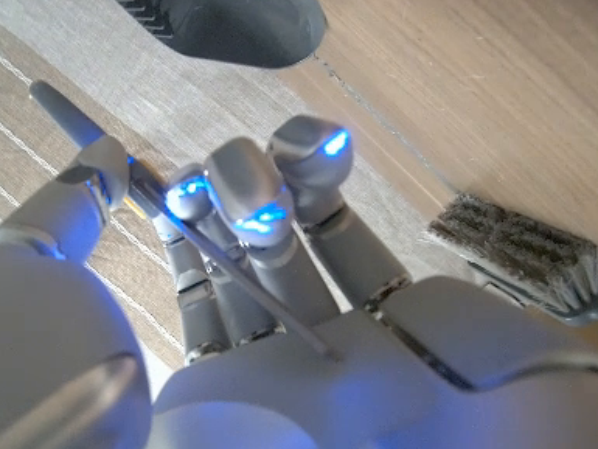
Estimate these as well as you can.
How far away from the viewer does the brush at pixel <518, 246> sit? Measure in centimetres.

29.3 centimetres.

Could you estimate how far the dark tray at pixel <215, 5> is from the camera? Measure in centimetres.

35.7 centimetres.

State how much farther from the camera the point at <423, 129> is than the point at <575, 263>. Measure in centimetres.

5.1 centimetres.

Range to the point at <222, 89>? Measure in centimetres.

61.3 centimetres.

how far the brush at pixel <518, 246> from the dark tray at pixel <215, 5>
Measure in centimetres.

33.3 centimetres.

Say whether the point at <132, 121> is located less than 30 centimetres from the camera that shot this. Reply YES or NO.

NO.

